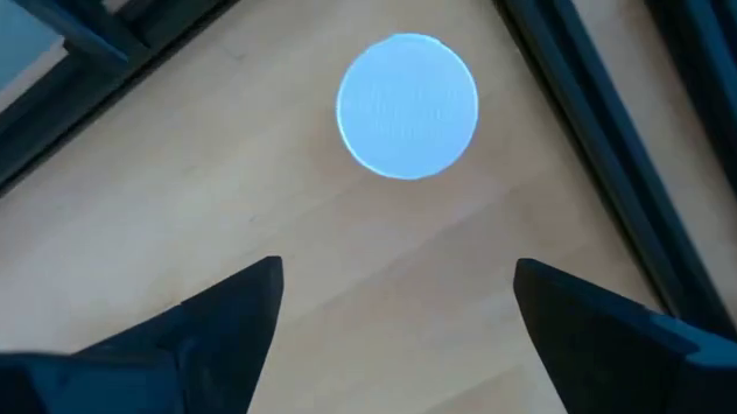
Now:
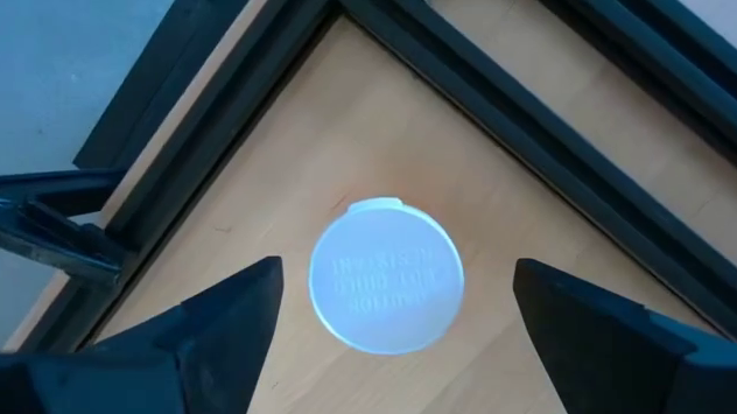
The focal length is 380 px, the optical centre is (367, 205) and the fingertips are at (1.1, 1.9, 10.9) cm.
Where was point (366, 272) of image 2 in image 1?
[395, 98]
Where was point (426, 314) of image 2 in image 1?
[434, 149]
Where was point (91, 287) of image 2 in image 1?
[89, 70]
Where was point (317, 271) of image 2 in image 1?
[349, 88]
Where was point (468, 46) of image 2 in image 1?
out of view
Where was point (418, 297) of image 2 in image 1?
[430, 134]
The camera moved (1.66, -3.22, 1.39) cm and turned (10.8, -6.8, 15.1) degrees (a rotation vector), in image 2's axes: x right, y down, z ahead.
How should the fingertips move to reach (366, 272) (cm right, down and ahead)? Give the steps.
In image 1: (395, 98)
Lens distortion: small
Corrected for the turn = (395, 98) rotated by (-10.8, 6.8, -15.1) degrees = (420, 161)
Shift in y = 161 - 272 = -111 px
Pixels from centre = 161 - 205 = -44 px
Depth = (focal length × move down - pixels from centre × move ahead) / shift = (380 × (-3.22) - (-44) × 1.39) / (-111) = (-1223.6 - (-61.16)) / (-111) = -1162.44 / (-111) = 10.5 cm
Right of the camera = (x - centre x) × depth / focal length = (366 - 367) × 10.5 / 380 = 0.0 cm
Down from the camera = (y - centre y) × depth / focal length = (272 - 205) × 10.5 / 380 = 1.9 cm
From the fingertips = (right, down, depth) - fingertips = (0.0, 1.9, 10.5) - (1.1, 1.9, 10.9) = (-1.1, 0.0, -0.4) cm
If I closed now, would that point be between the fingertips? yes
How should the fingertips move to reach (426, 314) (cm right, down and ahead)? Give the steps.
In image 1: (434, 149)
Lens distortion: small
Corrected for the turn = (434, 149) rotated by (-10.8, 6.8, -15.1) degrees = (472, 198)
Shift in y = 198 - 314 = -116 px
Pixels from centre = 198 - 205 = -7 px
Depth = (focal length × move down - pixels from centre × move ahead) / shift = (380 × (-3.22) - (-7) × 1.39) / (-116) = (-1223.6 - (-9.73)) / (-116) = -1213.87 / (-116) = 10.5 cm
Right of the camera = (x - centre x) × depth / focal length = (426 - 367) × 10.5 / 380 = 1.6 cm
Down from the camera = (y - centre y) × depth / focal length = (314 - 205) × 10.5 / 380 = 3.0 cm
From the fingertips = (right, down, depth) - fingertips = (1.6, 3.0, 10.5) - (1.1, 1.9, 10.9) = (0.5, 1.1, -0.4) cm
If I closed now, would that point be between the fingertips? yes
